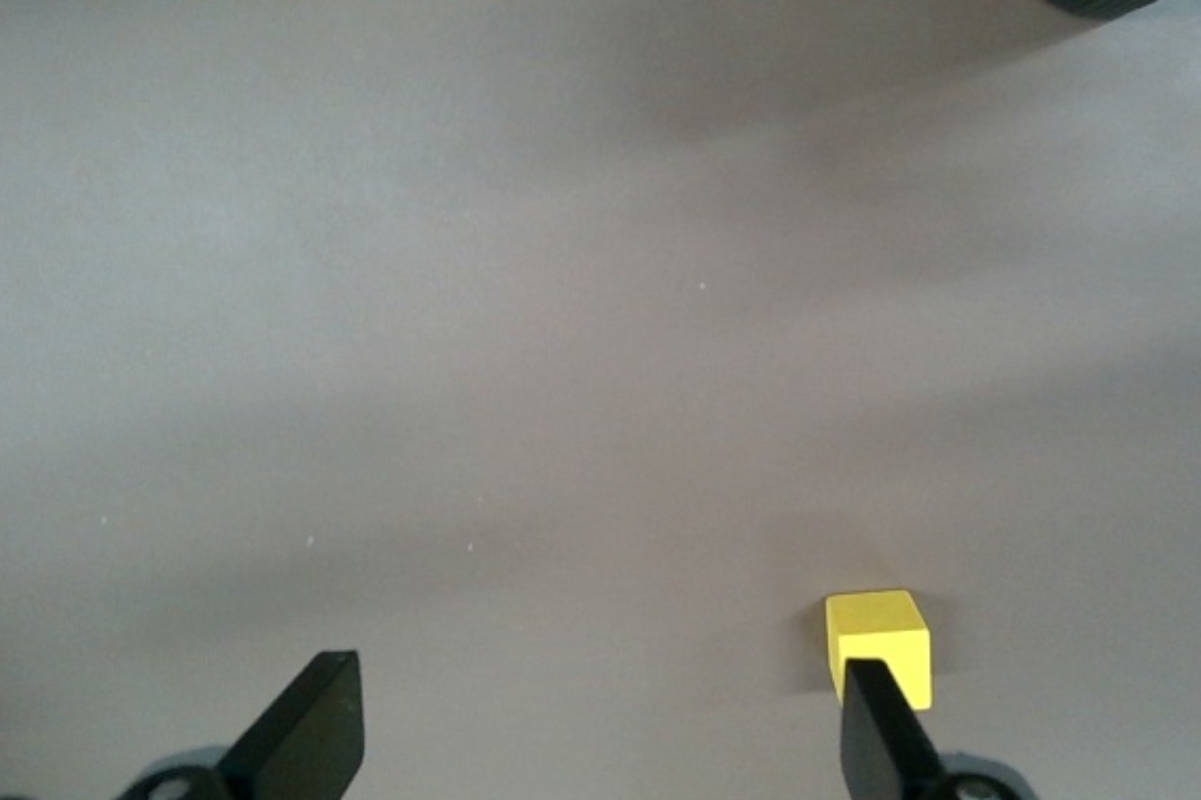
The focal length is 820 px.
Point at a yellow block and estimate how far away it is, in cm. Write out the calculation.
Position in the image: (873, 625)
Edge pixels: (829, 650), (928, 650)
Apparent span = 928 - 829 = 99 px
True span ~ 5.3 cm
Distance from the camera = focal length * true span / apparent span = 820 * 5.3 / 99 = 43.9 cm
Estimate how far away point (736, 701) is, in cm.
51.0
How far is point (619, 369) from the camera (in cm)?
46.7
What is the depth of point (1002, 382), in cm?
45.8
